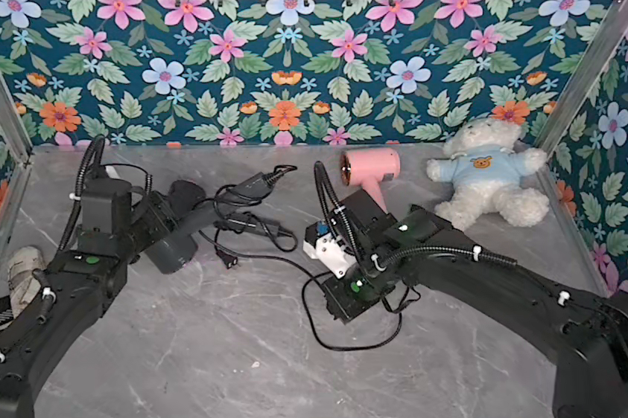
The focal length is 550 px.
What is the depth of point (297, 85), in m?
1.143
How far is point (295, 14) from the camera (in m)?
1.012
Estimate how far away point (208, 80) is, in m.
1.124
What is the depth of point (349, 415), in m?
0.863
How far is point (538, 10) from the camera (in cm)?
100.6
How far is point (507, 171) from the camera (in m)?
1.072
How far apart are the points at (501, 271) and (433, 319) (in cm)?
44.9
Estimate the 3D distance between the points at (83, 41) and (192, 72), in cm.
21.7
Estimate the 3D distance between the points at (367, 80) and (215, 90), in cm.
31.5
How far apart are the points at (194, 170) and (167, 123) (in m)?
0.126
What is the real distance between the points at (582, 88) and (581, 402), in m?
0.831
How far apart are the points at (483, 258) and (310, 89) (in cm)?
66.2
